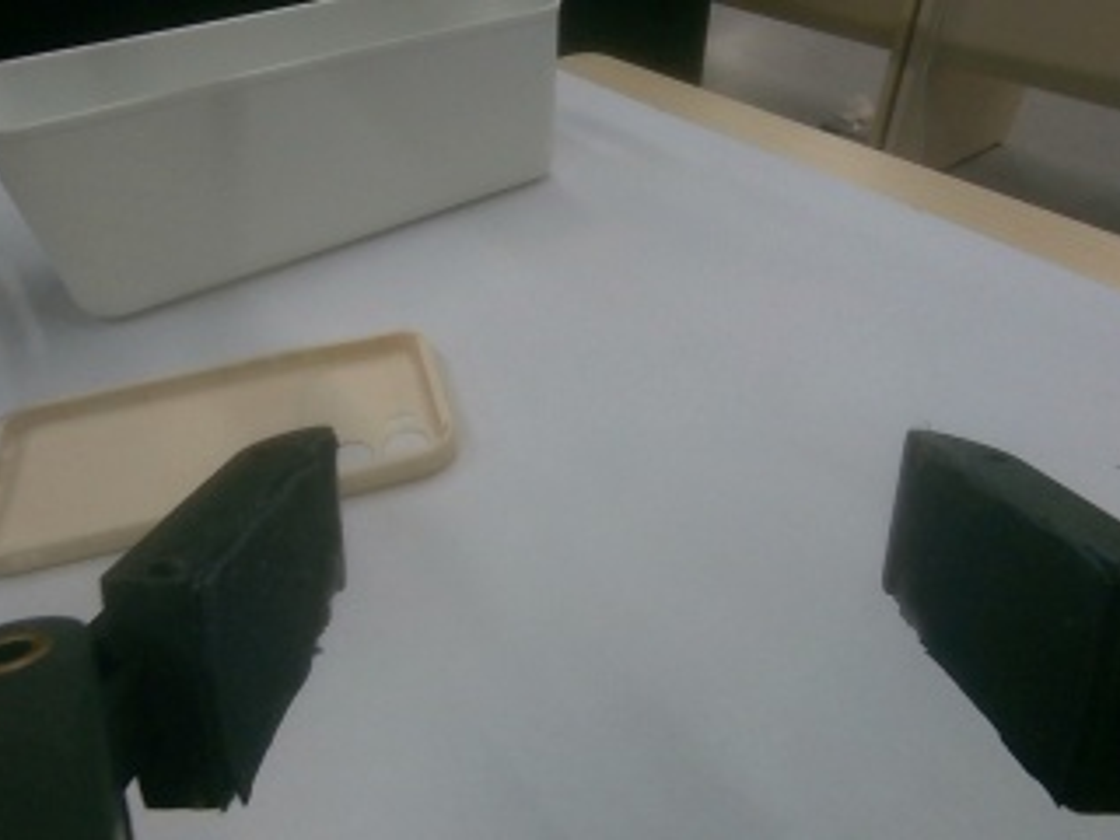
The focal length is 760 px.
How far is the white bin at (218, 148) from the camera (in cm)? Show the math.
Real span ≈ 25.8 cm
Edges: (12, 197), (552, 94)
Span in pixels = sqrt((552 - 12)^2 + (197 - 94)^2) = 550 px
Depth = focal length * real span / span in pixels = 760 * 25.8 / 550 = 35.7 cm
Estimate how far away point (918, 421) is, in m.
0.288
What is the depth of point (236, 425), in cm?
29.8
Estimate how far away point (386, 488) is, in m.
0.272
